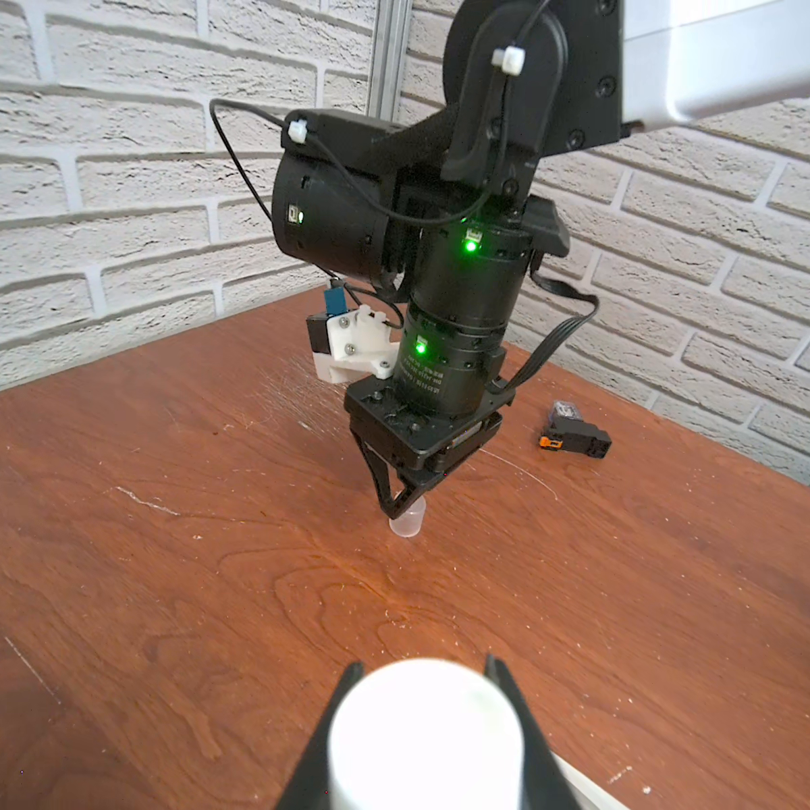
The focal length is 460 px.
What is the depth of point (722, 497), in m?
0.492
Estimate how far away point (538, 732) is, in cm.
7.4
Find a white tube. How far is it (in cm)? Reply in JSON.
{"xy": [454, 744], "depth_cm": 5.9}
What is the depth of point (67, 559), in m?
0.290
